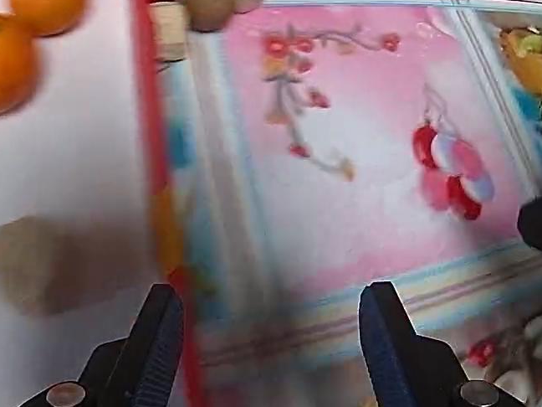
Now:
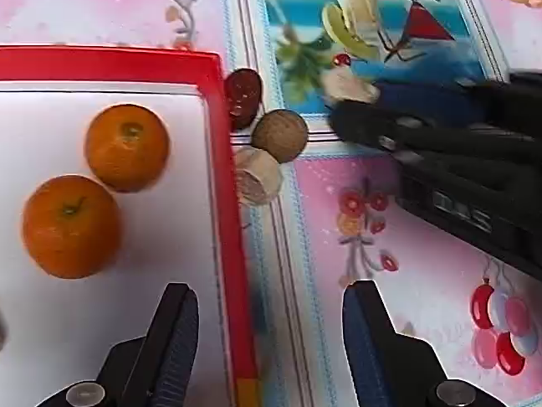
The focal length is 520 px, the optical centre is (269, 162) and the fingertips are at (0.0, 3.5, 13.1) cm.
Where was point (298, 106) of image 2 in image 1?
out of view
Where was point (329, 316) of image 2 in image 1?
[258, 150]
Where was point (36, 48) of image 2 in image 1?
out of view
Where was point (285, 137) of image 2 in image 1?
out of view
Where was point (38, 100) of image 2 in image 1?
out of view
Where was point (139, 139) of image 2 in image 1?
out of view
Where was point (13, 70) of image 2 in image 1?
out of view
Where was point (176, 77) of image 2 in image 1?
out of view
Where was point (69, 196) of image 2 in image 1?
out of view
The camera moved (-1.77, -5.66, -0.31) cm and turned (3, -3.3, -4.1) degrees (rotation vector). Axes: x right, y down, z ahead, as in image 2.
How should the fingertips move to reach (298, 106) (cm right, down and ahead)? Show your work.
Match in image 1: out of view, so can't triangulate
Depth ≈ 24.2 cm
Right of the camera = (x − centre x) × depth / focal length = (298 − 269) × 24.2 / 520 = 1.3 cm
Down from the camera = (y − centre y) × depth / focal length = (106 − 162) × 24.2 / 520 = -2.6 cm
From the fingertips = (right, down, depth) − fingertips = (1.3, -2.6, 24.2) − (0.0, 3.5, 13.1) = (1.3, -6.1, 11.1) cm
Between the fingers? no
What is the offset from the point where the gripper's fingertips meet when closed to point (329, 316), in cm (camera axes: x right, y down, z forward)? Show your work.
Match in image 1: (258, 150)
Lens distortion: small
With the camera's turn undone = (258, 150) rotated by (-3, 3.3, 4.1) degrees = (288, 178)
Parallax in y = 178 − 316 = -138 px
Pixels from centre = 178 − 162 = 16 px
Depth = (focal length × move down − pixels from centre × move ahead) / parallax = (520 × (-5.66) − 16 × (-0.31)) / (-138) = (-2943.2 − (-4.96)) / (-138) = -2938.24 / (-138) = 21.3 cm
Right of the camera ≈ 2.6 cm
Down from the camera ≈ 6.5 cm
From the fingertips = (right, down, depth) − fingertips = (2.6, 6.5, 21.3) − (0.0, 3.5, 13.1) = (2.6, 3.0, 8.2) cm
Between the fingers? no
